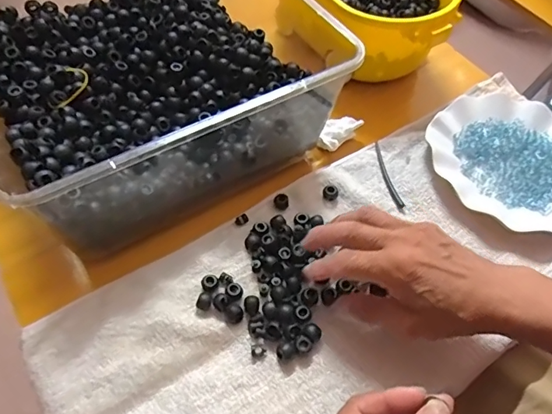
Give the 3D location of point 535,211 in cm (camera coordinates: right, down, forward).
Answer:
(26.6, 0.5, 46.7)

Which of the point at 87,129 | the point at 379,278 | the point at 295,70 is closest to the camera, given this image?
the point at 379,278

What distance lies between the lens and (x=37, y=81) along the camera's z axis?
428 millimetres

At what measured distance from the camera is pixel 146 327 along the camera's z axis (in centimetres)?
38.5

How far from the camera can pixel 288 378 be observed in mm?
371

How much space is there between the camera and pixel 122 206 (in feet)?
1.207

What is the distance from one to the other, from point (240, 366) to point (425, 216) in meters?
0.235

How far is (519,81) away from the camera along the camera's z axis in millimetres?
1245

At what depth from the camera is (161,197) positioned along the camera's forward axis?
0.390 m

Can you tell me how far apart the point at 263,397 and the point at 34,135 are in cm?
29.2

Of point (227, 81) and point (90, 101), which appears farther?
point (227, 81)

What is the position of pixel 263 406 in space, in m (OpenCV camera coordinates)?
(-0.010, 0.154, 0.358)

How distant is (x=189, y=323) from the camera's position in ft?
1.266

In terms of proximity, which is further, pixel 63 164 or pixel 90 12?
pixel 90 12

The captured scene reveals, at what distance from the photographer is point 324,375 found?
0.374 metres

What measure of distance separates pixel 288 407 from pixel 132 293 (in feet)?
0.531

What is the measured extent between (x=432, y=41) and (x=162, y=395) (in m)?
0.441

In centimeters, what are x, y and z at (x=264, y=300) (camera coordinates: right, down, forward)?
(-1.0, 8.2, 40.4)

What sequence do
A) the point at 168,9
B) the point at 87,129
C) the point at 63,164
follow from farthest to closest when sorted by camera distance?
the point at 168,9, the point at 87,129, the point at 63,164

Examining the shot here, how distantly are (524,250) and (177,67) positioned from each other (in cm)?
39.0

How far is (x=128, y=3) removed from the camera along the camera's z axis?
0.490 metres

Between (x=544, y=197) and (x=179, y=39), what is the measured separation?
0.413m
